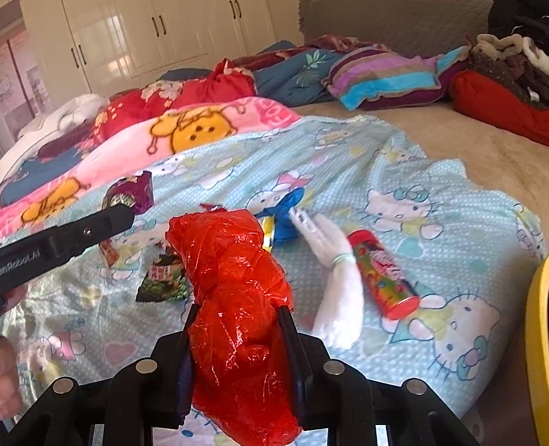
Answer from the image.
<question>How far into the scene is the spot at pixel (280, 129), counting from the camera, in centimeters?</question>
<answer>61 centimeters.</answer>
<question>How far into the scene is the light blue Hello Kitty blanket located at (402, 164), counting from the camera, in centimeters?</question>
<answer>41 centimeters.</answer>
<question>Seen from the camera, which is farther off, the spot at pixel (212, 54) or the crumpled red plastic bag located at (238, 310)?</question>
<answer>The spot at pixel (212, 54).</answer>
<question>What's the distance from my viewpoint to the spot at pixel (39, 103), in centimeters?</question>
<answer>217 centimeters.</answer>
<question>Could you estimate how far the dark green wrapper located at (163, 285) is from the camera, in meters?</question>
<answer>0.26 meters.</answer>
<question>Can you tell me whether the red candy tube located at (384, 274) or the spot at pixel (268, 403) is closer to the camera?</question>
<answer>The spot at pixel (268, 403).</answer>
